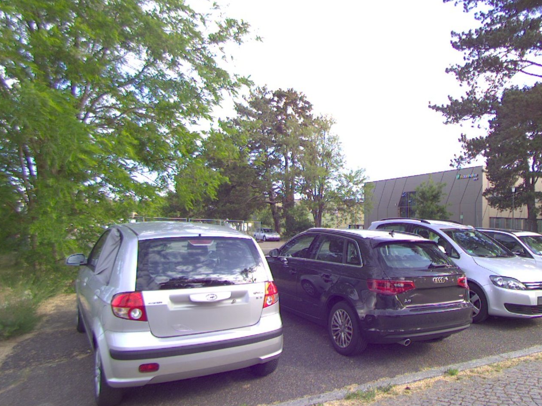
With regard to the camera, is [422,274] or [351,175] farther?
[351,175]

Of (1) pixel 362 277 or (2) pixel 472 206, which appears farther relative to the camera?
(2) pixel 472 206

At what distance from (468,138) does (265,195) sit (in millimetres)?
34353

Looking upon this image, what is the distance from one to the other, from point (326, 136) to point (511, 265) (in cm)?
4543

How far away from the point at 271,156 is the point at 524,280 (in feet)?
145

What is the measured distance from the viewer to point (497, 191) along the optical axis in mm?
44539

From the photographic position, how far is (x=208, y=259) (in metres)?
5.08

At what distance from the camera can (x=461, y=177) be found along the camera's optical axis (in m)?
59.0

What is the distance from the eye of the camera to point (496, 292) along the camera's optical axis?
605cm

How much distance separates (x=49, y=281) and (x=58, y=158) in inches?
134

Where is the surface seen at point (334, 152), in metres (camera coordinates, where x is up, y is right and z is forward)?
(5.30, 6.96, 45.51)

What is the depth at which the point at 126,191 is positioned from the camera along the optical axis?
735 centimetres

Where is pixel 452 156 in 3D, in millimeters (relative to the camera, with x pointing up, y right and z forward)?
(2321, 9320, 20860)

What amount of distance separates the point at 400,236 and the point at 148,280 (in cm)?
292

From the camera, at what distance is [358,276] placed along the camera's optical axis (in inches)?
189

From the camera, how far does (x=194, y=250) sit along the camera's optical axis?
494cm

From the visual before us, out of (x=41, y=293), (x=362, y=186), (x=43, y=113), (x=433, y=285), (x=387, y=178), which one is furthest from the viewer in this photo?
(x=387, y=178)

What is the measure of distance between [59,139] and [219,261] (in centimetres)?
261

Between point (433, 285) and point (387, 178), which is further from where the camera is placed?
point (387, 178)

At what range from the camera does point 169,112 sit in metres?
8.72

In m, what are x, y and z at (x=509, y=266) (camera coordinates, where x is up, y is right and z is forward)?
(-0.97, 3.78, 6.27)

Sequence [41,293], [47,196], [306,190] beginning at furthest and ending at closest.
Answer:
[306,190], [41,293], [47,196]

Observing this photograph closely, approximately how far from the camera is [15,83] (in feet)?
16.8
